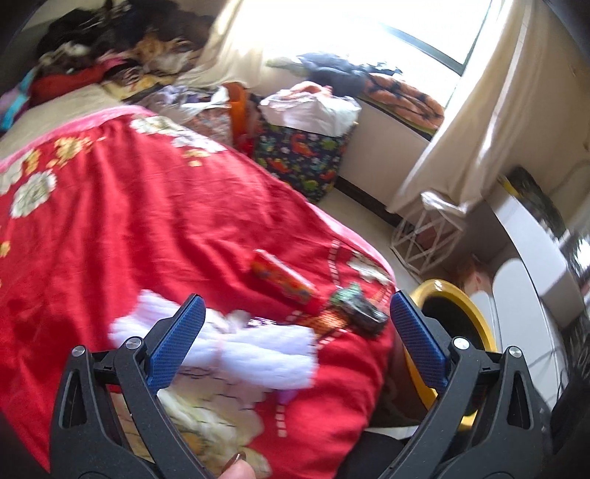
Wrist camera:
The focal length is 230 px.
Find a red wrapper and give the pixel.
(x=282, y=282)
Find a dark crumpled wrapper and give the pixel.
(x=358, y=313)
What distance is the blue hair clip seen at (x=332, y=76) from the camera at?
No blue hair clip in view, so I can't say.
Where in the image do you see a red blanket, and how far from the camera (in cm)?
(x=148, y=221), 22.0 cm
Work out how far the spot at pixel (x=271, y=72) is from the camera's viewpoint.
Roughly 130.2 cm
